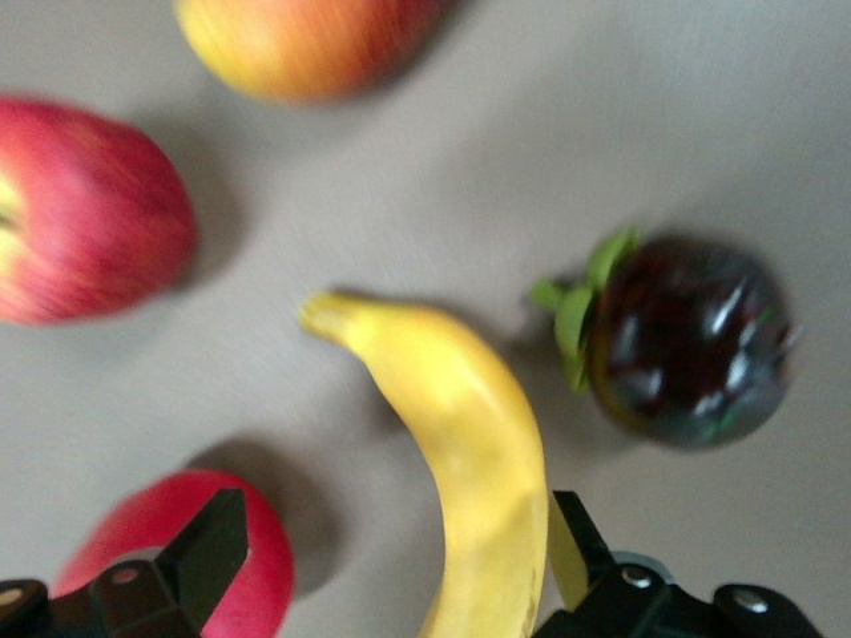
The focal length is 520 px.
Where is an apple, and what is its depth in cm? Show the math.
Pixel: (99, 231)
Edges: (98, 114), (98, 314)
Size in the image = 314 - 114 = 200 px
Actual size: about 5.9 cm
Depth = focal length * actual size / size in the image = 520 * 5.9 / 200 = 15.3 cm
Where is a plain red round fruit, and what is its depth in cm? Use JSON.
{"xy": [149, 517], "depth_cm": 16.5}
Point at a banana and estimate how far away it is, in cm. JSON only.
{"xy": [459, 399], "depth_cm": 15.7}
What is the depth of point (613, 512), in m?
0.192
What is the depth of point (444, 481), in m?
0.162
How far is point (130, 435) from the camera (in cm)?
21.8
